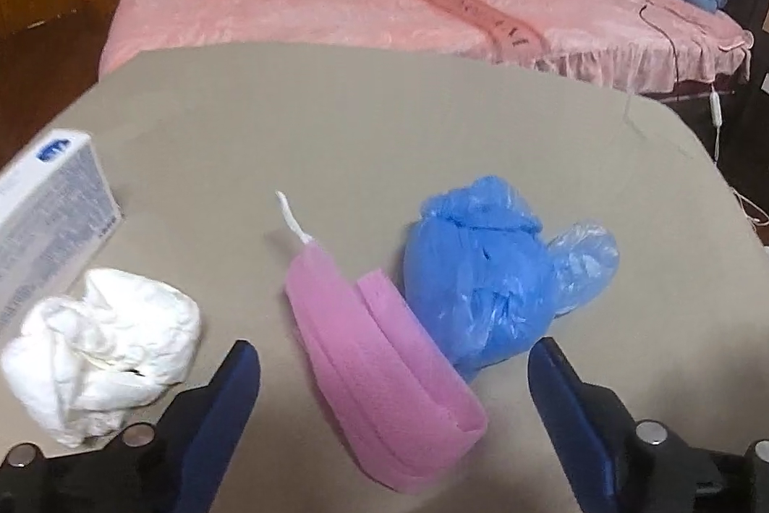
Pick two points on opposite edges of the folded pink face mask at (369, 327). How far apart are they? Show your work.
Physical size ≈ 4.0 cm
Edges: (311, 371), (404, 302)
Apparent size = √((404 - 311)² + (371 - 302)²) = 116 px
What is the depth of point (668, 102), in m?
1.006
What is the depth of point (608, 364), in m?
0.167
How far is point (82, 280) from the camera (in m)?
0.177
